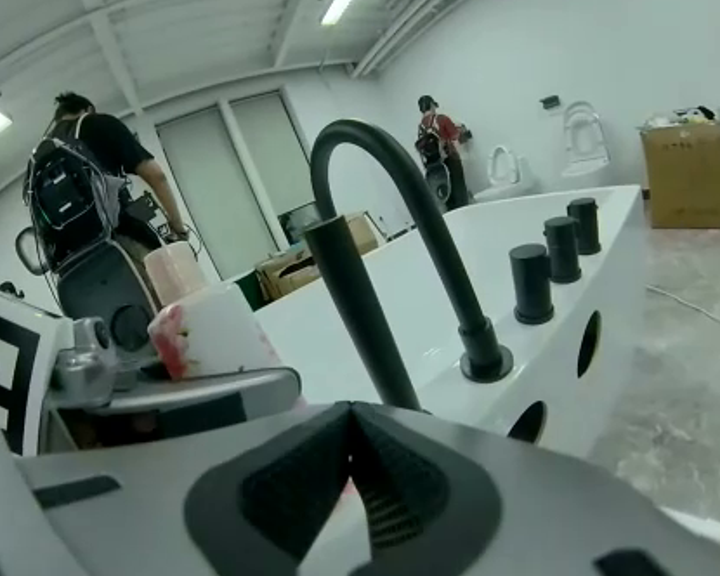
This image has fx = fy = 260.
### Range to point column 379, row 217? Use m. Leave out the unit.
3.84

### I want to know how far point column 398, row 290 is from the camera. Use m. Leave out the unit.
1.03

### Depth to point column 281, row 47, please. Use m. Leave out the unit.
2.28

### How much is the distance from point column 379, row 217 to point column 536, row 235? Use m. Leave out the unit.
3.13

### What distance is point column 536, row 235 from the camera at? Use m. Leave out the unit.
0.86

### Give the range difference of point column 408, row 113 relative to point column 255, row 139. Use m. Leave out the unit.
0.53

### Now find how far point column 255, row 139 is from point column 398, row 290. Use m. Leave out the unit.
3.16

### What's the spatial distance between point column 281, row 47 and point column 248, row 134? Use m. Leave out the unit.
1.16

